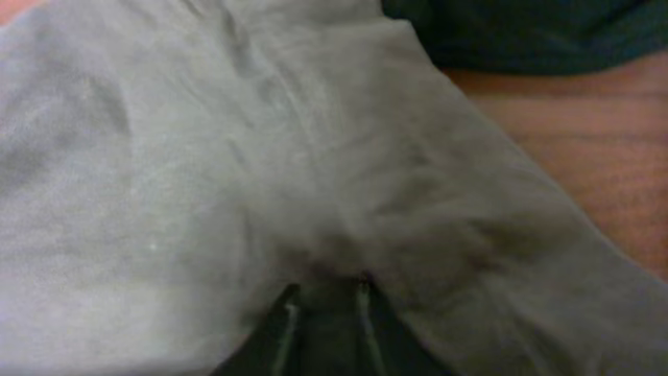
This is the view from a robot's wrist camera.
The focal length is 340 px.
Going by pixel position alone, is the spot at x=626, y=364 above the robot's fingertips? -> no
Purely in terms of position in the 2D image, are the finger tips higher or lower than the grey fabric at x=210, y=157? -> lower
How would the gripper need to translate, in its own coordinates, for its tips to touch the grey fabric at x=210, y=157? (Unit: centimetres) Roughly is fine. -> left: 4 cm, up: 3 cm and forward: 3 cm
